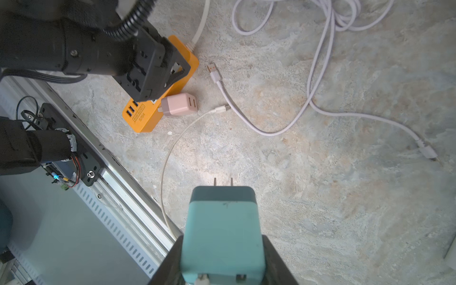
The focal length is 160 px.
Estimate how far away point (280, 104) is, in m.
0.25
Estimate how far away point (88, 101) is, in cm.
34.9
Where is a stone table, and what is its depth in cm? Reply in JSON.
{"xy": [345, 197], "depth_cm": 24.2}
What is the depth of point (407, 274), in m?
0.23
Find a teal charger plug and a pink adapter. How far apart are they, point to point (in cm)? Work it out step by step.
Teal charger plug: pixel (221, 221), depth ≈ 8.1 cm
Pink adapter: pixel (179, 104), depth ≈ 25.3 cm
Offset across the image ≈ 12.2 cm
Depth offset = 25.3 - 8.1 = 17.2 cm
Distance = √(offset across the image² + depth offset²) = √(12.2² + 17.2²) = 21.1 cm
